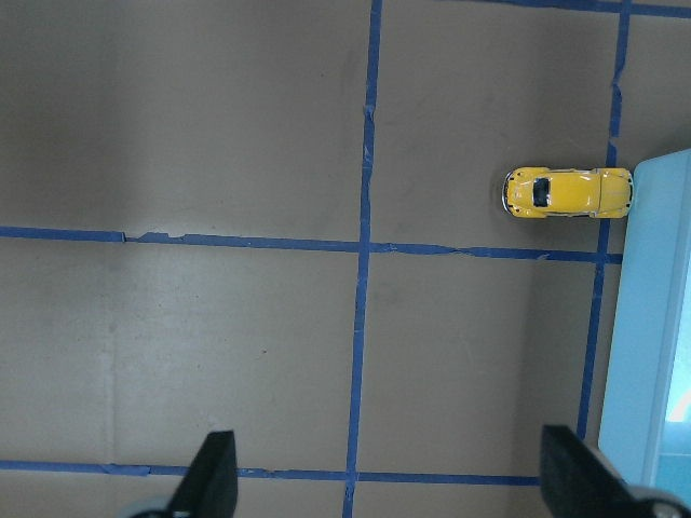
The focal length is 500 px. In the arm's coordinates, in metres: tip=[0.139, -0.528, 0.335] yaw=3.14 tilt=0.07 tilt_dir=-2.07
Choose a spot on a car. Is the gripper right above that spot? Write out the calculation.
Car: at (536, 191)
Where the gripper would land: (350, 299)
Offset right in the image ≈ 0.171 m
Offset up in the image ≈ 0.100 m
Image right, in the arm's axes = (cos(yaw), sin(yaw)) = (cos(3.14), sin(3.14)) = (-1.000, 0.002)
Image up, in the arm's axes = (-sin(yaw), cos(yaw)) = (-0.002, -1.000)
Move = offset right × image right + offset up × image up = 0.171 × (-1.000, 0.002) + 0.100 × (-0.002, -1.000) = (-0.171, -0.100) m
Goal = tip + move = (0.139, -0.528) + (-0.171, -0.100) = (-0.032, -0.628) m
Distance to move = √((-0.171)² + (-0.100)²) = 0.198 m
Lined up (within 0.02 m)? 0.198 ≥ 0.02, so no
